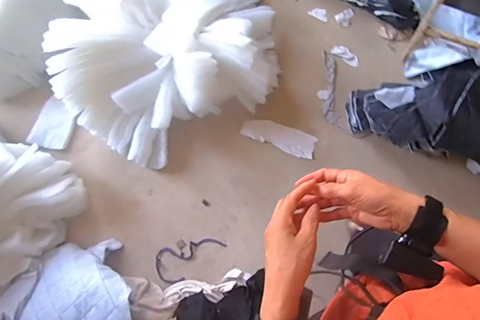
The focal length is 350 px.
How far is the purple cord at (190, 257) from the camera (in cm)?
132.4
